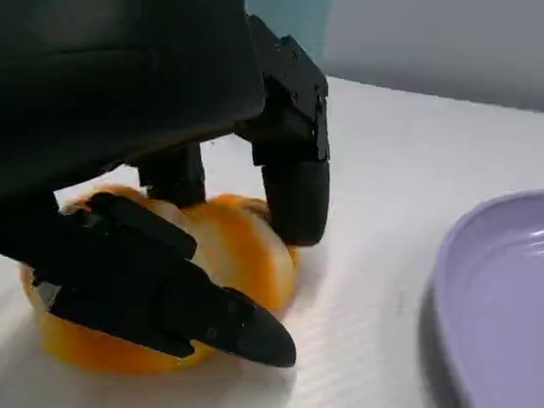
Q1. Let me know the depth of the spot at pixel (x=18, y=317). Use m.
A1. 0.155

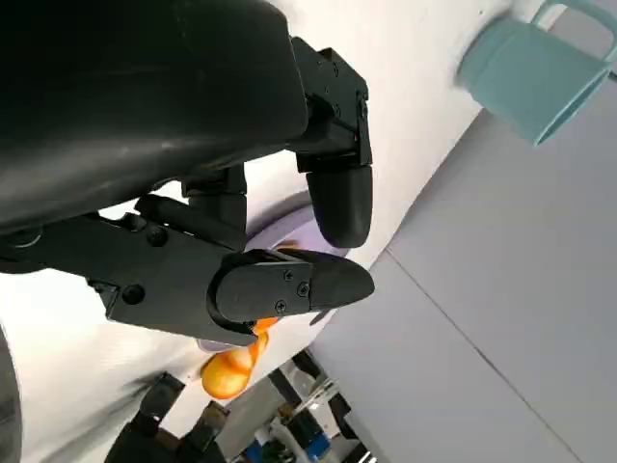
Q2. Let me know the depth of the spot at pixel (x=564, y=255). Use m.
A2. 0.435

